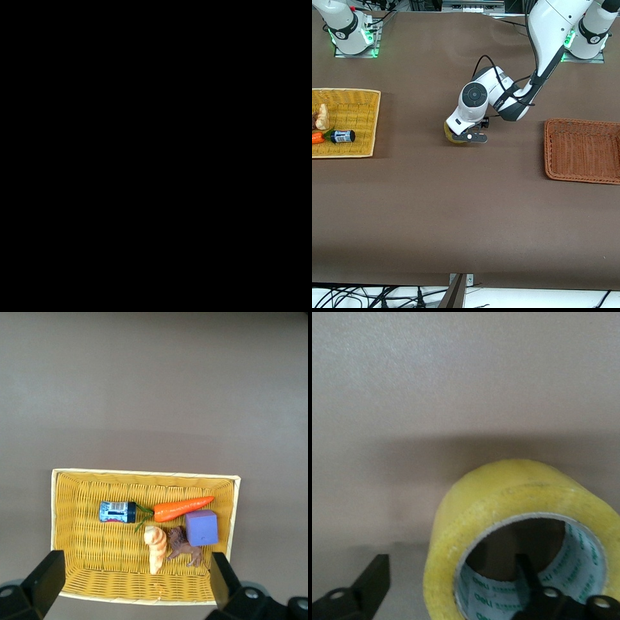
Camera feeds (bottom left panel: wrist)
Prompt: how far is the hand from the cube located at (201, 528) at the finger tips
Response: That's about 38.4 centimeters.

